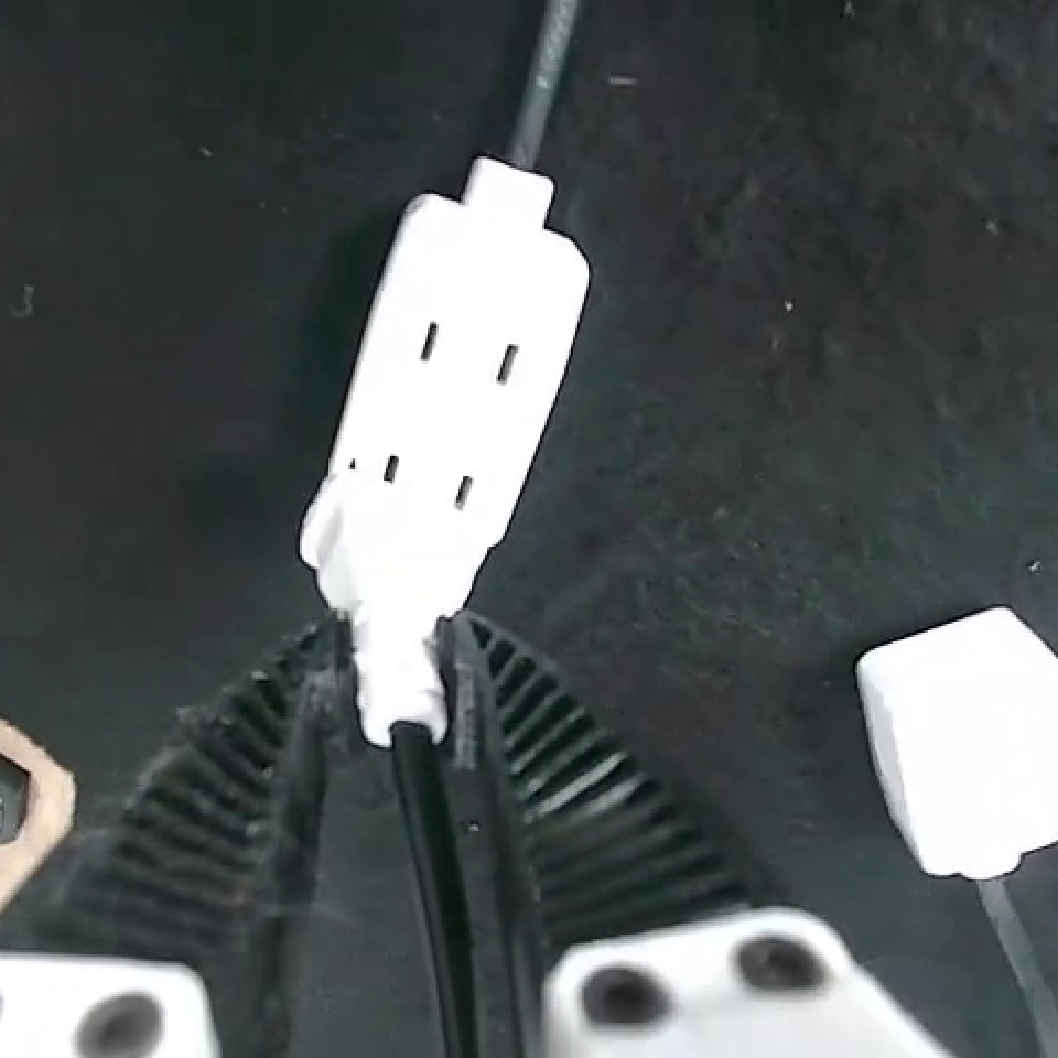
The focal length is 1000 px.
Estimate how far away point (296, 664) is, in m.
0.115
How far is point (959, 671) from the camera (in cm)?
17.9
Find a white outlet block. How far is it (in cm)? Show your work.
Location: (452, 397)
Edges: (341, 421), (523, 482)
Span in the image = √((523 − 341)² + (482 − 421)²) = 192 px
True span ≈ 2.9 cm
Depth = focal length × true span ÷ span in the image = 1000 × 2.9 ÷ 192 = 15.1 cm
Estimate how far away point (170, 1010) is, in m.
0.074
